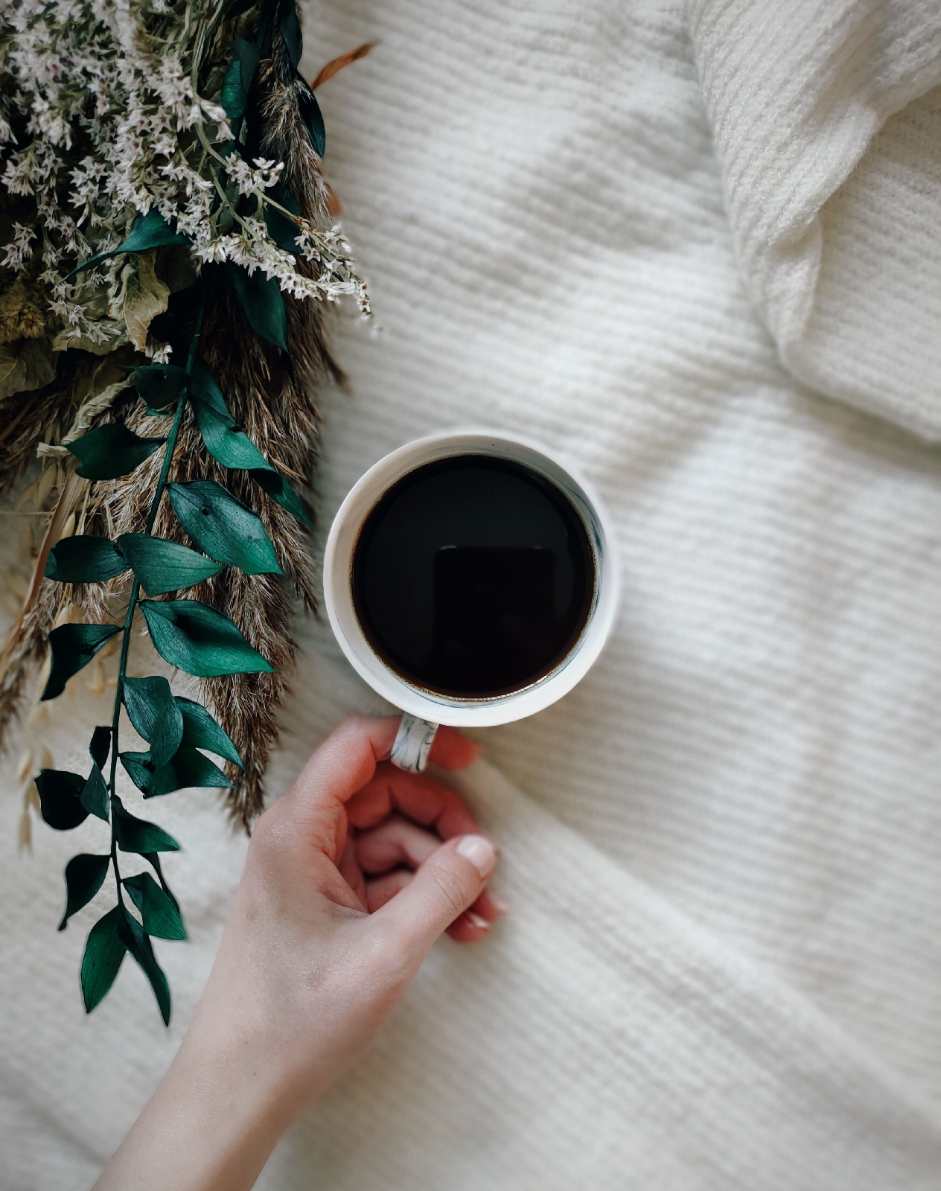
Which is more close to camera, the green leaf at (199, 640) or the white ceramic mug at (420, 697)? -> the green leaf
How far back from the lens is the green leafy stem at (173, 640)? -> 28.1 cm
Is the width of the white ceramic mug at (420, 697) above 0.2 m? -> no
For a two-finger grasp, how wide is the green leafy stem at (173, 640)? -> 6.1 cm
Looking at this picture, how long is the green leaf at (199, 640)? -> 4.0 cm
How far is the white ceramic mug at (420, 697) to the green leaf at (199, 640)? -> 8.1 cm
